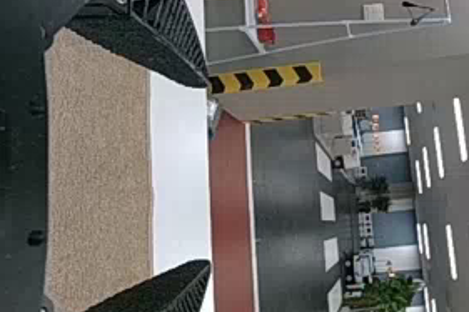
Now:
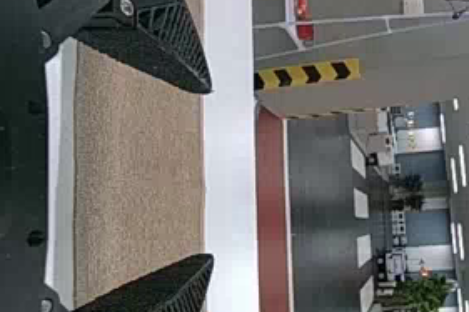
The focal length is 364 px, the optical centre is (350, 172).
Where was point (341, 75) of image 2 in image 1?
[303, 79]
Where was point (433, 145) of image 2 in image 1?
[398, 148]
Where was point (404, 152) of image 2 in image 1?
[370, 155]
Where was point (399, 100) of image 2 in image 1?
[360, 105]
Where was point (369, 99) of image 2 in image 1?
[332, 102]
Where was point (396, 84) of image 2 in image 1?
[358, 88]
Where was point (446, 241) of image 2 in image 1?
[412, 241]
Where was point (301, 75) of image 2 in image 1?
[262, 79]
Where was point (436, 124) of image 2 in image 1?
[401, 127]
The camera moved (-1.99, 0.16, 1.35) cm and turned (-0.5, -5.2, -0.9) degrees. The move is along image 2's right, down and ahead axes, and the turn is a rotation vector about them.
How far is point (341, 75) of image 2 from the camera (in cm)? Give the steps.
Same point in image 1: (303, 79)
Lens distortion: small
Without the rotation = (303, 79) rotated by (0.5, 5.2, 0.9) degrees = (338, 76)
Parallax in x = 338 - 341 = -3 px, too small to triangulate
Depth by eye ≈ 227.9 cm
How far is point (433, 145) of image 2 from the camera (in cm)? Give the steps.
Same point in image 1: (398, 148)
Lens distortion: small
Without the rotation = (398, 148) rotated by (0.5, 5.2, 0.9) degrees = (433, 145)
Parallax in x = 433 - 433 = 0 px, too small to triangulate
Depth by eye ≈ 1056.0 cm
